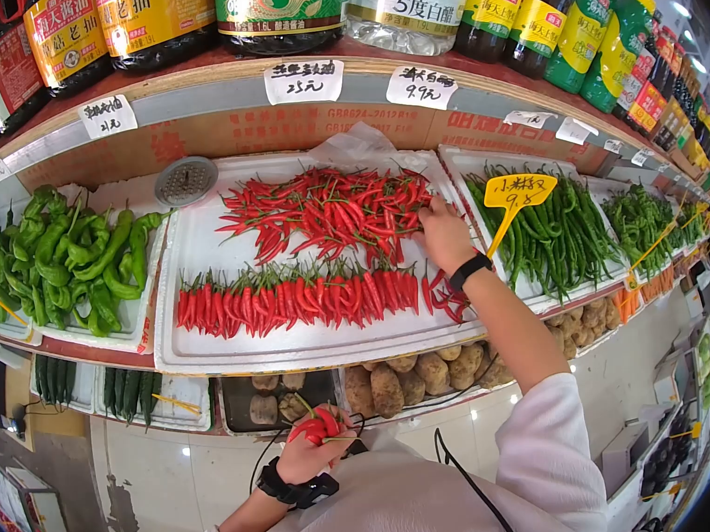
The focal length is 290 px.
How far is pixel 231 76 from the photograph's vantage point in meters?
0.164

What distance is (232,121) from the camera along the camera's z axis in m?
0.501

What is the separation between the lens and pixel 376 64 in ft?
0.588

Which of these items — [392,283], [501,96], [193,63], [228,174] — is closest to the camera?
[193,63]

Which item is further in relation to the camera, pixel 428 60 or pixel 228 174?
pixel 228 174

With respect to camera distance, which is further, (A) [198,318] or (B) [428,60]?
(A) [198,318]

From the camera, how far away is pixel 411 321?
0.465m

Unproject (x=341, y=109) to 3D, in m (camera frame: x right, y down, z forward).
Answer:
(-0.024, -0.322, 0.528)

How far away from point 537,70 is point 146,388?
40.66 inches

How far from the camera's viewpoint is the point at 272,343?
41.8 centimetres

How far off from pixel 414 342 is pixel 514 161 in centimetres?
62.7

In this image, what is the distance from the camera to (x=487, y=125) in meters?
0.614

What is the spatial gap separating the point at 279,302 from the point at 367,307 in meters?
0.139

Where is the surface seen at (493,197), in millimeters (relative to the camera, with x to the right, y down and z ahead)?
(180, -86, 333)

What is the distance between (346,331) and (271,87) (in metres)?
0.356

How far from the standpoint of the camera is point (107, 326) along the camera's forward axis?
329 mm

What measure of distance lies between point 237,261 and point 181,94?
0.345 m

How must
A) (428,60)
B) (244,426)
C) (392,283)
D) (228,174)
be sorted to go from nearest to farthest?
1. (428,60)
2. (392,283)
3. (228,174)
4. (244,426)

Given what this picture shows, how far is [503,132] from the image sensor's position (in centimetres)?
63.1

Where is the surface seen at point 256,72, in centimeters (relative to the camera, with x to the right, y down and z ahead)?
(-7.2, -14.3, 16.7)

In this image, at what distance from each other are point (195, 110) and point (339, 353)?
1.161ft

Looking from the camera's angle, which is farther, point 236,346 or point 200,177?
point 200,177

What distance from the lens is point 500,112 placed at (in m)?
0.231
